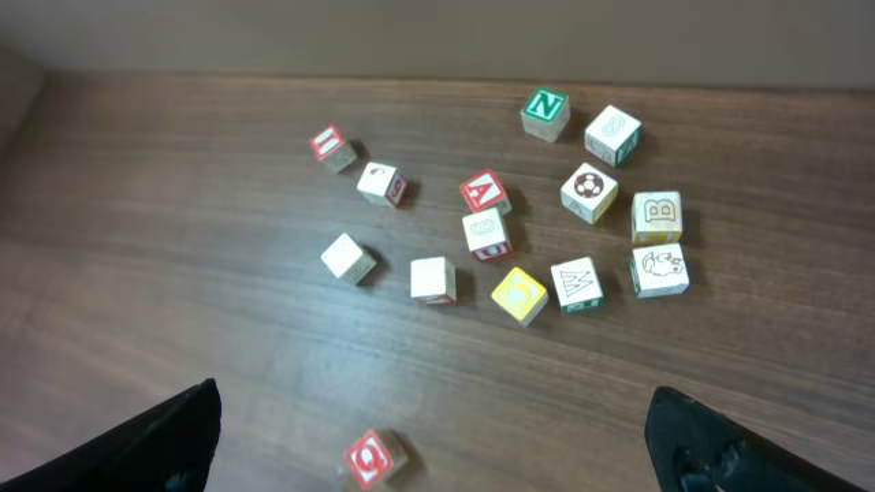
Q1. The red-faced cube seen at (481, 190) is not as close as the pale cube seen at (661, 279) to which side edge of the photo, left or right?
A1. right

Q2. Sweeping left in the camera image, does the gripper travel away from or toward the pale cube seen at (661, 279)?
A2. away from

